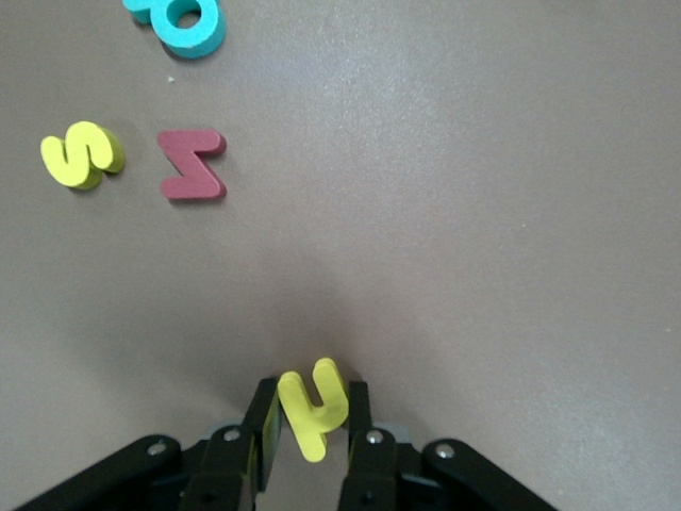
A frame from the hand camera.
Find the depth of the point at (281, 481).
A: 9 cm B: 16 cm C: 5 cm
B
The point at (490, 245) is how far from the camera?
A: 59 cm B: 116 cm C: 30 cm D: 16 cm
D
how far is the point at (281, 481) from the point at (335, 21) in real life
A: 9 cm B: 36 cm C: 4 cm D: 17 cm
D
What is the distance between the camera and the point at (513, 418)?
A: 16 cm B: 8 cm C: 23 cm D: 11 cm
A
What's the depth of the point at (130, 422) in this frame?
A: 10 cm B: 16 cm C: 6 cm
B
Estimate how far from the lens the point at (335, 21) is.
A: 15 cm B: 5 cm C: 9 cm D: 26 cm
A
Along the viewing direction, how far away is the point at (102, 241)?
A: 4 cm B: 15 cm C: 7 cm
B
